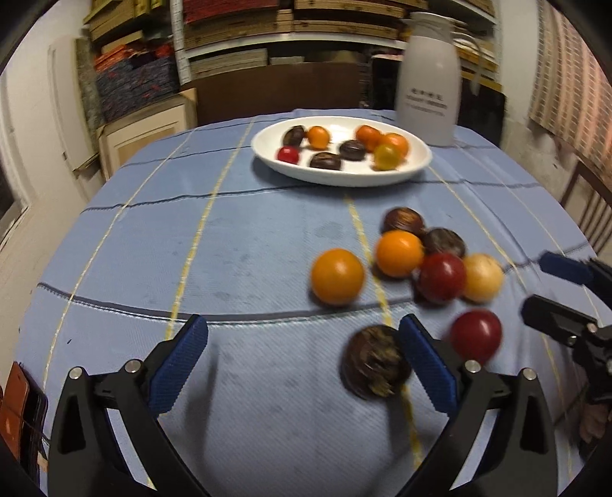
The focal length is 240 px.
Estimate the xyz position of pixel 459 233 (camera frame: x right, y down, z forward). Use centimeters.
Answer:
(16.4, -1.9, 20.6)

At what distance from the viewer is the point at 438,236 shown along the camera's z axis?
0.570ft

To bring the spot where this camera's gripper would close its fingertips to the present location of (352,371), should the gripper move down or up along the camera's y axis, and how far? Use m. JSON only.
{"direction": "down", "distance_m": 0.027}

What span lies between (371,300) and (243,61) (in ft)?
4.05

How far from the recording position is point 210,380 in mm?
123

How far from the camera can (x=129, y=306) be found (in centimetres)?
16.1

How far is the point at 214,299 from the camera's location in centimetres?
16.7

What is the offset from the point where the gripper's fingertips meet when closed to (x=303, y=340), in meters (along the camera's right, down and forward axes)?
(0.001, 0.022, 0.013)

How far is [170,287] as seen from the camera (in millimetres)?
175

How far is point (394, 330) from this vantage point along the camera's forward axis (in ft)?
0.40

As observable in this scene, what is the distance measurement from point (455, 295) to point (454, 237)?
0.204 feet

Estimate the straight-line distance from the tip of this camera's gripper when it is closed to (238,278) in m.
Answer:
0.07

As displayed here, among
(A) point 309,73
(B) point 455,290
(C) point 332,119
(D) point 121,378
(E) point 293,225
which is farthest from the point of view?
(A) point 309,73

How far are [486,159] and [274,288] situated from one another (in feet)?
1.63

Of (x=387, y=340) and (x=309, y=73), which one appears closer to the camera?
(x=387, y=340)

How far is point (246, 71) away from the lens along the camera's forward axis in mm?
849

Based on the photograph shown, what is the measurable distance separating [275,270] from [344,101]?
1.14m

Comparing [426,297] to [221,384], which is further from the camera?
[426,297]

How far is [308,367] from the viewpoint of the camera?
130 millimetres

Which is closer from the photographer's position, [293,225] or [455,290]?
[455,290]

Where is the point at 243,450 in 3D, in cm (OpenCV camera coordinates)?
(-3.3, 11.0, 9.3)

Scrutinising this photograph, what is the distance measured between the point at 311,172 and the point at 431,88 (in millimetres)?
336

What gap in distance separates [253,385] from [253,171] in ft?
0.89

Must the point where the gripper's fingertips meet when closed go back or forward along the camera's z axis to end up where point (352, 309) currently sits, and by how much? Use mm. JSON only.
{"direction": "forward", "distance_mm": 27}

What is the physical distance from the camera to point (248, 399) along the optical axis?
116mm

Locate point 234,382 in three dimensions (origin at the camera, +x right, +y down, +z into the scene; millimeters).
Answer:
(-42, 79, 123)

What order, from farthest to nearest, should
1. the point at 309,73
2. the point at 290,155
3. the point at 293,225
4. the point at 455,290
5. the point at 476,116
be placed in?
the point at 476,116 > the point at 309,73 > the point at 290,155 > the point at 293,225 > the point at 455,290
